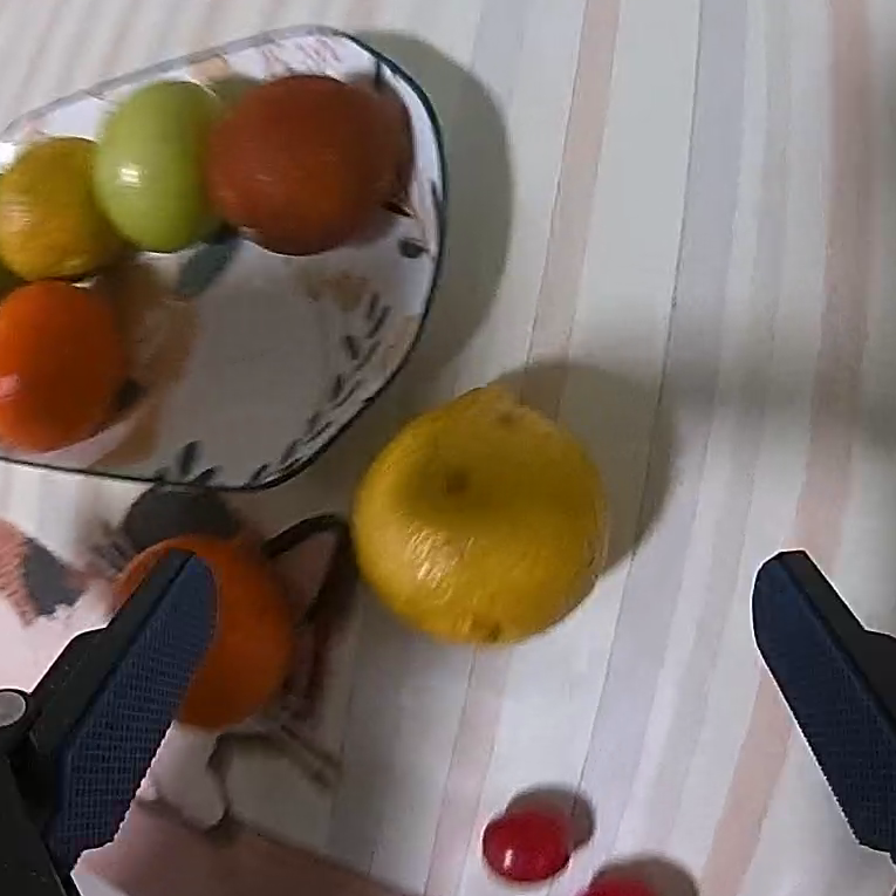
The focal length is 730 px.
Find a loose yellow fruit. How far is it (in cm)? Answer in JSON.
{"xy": [483, 513], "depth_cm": 15.4}
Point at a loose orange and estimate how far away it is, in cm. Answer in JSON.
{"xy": [243, 648], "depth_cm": 19.2}
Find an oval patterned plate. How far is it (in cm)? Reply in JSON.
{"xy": [371, 314], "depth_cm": 22.1}
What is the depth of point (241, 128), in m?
0.19
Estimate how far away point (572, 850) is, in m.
0.18
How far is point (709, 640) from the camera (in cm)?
18.6
